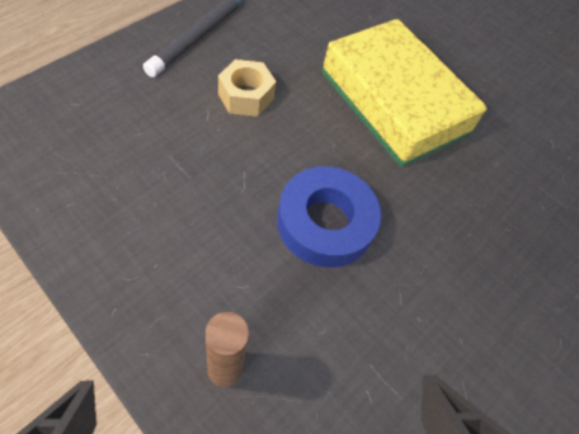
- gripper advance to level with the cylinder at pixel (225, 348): 3.1 inches
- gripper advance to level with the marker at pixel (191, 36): 12.0 inches
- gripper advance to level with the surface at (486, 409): 4.9 inches
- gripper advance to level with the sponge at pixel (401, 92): 9.7 inches
